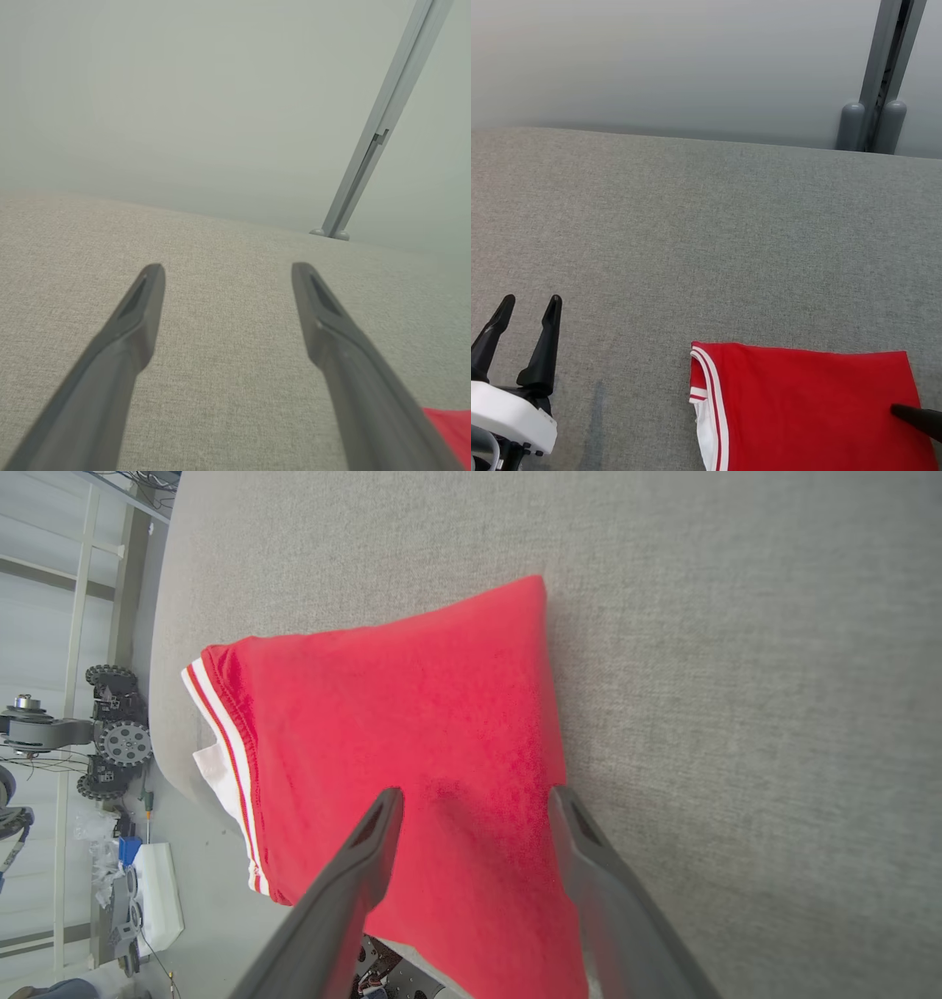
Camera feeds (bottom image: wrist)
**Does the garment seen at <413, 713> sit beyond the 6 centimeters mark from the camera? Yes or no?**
Yes.

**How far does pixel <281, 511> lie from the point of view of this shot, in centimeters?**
About 23.4 centimeters.

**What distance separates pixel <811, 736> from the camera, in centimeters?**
About 8.2 centimeters.

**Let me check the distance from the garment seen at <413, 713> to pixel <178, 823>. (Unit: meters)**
About 1.576 meters.

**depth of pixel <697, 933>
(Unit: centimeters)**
About 9.6 centimeters.

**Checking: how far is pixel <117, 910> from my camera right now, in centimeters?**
About 126.3 centimeters.

